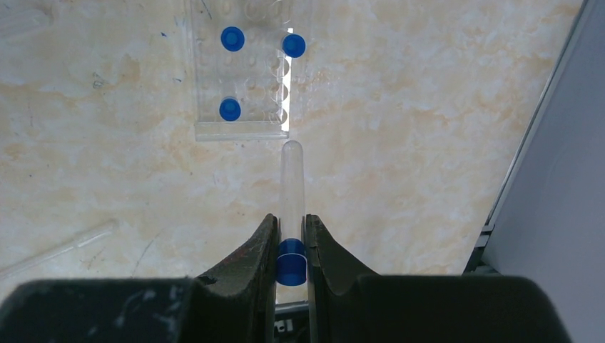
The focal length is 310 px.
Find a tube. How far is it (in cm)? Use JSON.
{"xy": [290, 256], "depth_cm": 11.3}
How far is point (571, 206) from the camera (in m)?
0.39
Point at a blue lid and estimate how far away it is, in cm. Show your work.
Location: (232, 36)
Endpoints: (221, 38), (244, 38)
Size in pixels = 244 − 221 = 23 px
Actual size ≈ 1.2 cm
Depth = focal length × actual size / size in pixels = 310 × 1.2 / 23 = 16.2 cm
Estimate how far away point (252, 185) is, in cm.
30.9
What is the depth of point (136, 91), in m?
0.24
